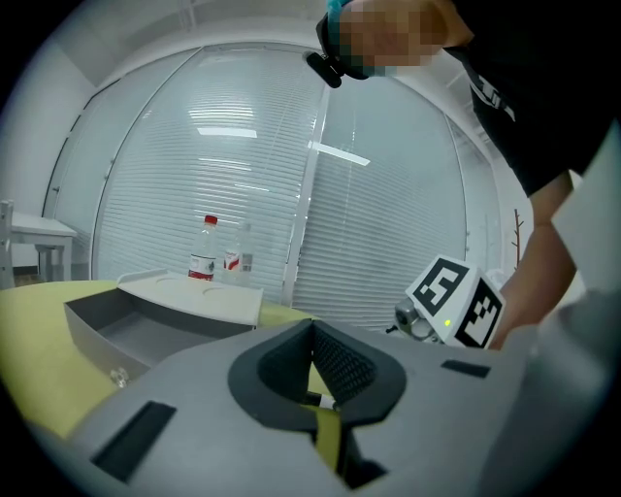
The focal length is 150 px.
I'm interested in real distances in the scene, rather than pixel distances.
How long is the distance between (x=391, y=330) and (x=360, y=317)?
49.9cm

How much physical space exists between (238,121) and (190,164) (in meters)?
0.285

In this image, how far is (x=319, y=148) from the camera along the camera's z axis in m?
0.564

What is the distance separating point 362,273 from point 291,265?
0.304 m

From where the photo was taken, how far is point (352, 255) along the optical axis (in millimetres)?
592

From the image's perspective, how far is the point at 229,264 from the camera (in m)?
0.319

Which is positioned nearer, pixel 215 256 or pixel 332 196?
pixel 215 256

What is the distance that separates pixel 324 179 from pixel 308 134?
0.767ft

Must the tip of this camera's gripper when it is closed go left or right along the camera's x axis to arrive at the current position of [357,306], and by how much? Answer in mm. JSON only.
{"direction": "right", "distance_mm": 196}

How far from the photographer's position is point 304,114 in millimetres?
558

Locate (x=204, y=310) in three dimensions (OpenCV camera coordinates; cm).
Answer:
(-14.8, 8.7, 16.8)

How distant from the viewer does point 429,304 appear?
0.355 ft

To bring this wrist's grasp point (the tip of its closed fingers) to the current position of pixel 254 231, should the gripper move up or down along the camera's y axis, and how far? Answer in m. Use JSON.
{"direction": "up", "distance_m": 0.112}

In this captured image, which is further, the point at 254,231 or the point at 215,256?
the point at 254,231

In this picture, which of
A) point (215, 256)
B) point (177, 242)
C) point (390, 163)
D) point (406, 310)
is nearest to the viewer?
point (406, 310)

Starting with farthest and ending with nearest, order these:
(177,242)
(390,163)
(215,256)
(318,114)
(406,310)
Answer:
1. (390,163)
2. (318,114)
3. (177,242)
4. (215,256)
5. (406,310)

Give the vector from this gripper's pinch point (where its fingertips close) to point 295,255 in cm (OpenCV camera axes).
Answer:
(-6.3, -2.3, 41.5)

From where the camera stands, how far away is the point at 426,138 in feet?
2.386

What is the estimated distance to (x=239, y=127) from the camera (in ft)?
1.650

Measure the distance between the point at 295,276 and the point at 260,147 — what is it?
545 mm

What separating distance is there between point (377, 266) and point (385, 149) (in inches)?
24.44

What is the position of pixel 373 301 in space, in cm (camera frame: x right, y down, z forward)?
(28.2, 24.4, 60.9)

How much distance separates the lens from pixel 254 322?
0.178 m

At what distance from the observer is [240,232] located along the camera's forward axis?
344 millimetres

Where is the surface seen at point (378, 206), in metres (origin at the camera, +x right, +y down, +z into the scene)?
(0.313, -0.189, 0.622)

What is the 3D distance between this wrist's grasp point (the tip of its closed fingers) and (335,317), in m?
0.531

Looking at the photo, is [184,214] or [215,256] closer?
[215,256]
